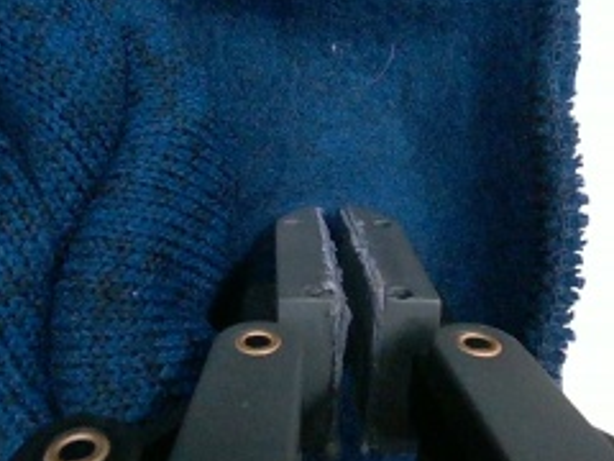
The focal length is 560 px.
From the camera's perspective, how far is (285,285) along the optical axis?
82 millimetres

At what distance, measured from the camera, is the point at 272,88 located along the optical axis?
0.373 feet

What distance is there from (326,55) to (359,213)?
3.6cm

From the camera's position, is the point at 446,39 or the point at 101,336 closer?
the point at 101,336

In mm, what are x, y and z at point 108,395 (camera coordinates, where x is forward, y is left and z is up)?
(84, 31, -25)

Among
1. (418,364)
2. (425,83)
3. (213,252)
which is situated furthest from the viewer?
(425,83)

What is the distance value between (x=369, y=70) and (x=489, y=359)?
0.070 meters

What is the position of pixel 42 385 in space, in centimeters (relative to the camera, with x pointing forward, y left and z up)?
(8.6, 4.2, -2.4)

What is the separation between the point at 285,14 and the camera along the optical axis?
114 millimetres

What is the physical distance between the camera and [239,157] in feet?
0.365

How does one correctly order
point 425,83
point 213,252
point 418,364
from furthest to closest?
point 425,83, point 213,252, point 418,364

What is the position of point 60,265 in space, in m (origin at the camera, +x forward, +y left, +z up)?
(0.089, 0.040, -0.006)

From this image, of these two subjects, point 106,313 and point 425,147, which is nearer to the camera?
point 106,313

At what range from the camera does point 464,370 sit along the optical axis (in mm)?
68

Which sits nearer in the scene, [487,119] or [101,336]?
[101,336]

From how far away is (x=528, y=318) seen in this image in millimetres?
97

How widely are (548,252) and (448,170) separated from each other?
0.092 ft

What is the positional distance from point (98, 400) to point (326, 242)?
0.044m

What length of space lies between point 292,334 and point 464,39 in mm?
74

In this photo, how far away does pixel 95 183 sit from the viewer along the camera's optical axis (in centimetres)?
9.2

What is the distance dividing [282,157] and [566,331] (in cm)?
6.1

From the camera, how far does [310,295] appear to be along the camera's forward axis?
0.080 m

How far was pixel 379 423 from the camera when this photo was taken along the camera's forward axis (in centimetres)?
8.2
